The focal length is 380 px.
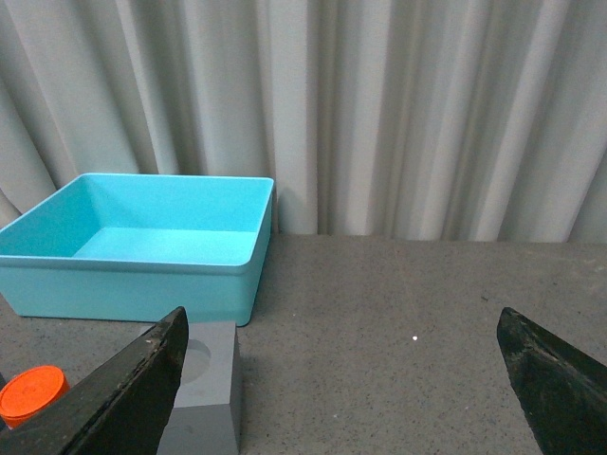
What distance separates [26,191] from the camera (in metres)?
0.613

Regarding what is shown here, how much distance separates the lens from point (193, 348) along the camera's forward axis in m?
0.346

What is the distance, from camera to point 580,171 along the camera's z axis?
1.861ft

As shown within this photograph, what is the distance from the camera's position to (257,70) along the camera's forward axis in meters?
0.556

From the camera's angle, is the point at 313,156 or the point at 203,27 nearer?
the point at 203,27

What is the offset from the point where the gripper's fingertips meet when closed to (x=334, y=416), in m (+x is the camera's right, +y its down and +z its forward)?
(0.021, 0.155, 0.260)

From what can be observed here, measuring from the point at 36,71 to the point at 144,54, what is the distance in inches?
5.91

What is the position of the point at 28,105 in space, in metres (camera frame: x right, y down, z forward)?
(-0.423, -0.194, 0.573)

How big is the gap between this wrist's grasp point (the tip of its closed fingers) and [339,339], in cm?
36.1

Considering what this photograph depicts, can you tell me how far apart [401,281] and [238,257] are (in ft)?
0.810

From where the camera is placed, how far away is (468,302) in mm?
502

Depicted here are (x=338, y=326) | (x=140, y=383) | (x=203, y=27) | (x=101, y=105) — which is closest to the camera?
(x=140, y=383)

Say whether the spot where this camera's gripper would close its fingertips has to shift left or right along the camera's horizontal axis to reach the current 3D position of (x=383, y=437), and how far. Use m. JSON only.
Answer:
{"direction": "right", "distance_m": 0.064}

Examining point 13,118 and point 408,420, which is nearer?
point 408,420

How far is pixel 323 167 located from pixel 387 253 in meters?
0.174

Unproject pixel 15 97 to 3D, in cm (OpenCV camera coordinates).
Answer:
(-44.0, -20.5, 56.9)

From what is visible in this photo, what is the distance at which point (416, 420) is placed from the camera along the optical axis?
357 millimetres

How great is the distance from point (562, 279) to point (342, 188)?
1.172ft

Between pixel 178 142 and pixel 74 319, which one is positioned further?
pixel 178 142

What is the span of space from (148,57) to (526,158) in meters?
0.586

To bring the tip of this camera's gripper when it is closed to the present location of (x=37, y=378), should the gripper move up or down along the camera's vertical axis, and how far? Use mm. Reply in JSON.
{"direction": "down", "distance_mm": 84}

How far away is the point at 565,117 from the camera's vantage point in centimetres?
55.3

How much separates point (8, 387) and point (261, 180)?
411 mm

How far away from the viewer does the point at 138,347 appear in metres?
0.080

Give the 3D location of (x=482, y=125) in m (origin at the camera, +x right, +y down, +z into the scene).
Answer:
(0.274, -0.164, 0.579)

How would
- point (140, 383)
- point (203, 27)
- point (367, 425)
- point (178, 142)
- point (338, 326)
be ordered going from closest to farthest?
point (140, 383) → point (367, 425) → point (338, 326) → point (203, 27) → point (178, 142)

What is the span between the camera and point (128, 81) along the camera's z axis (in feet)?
1.841
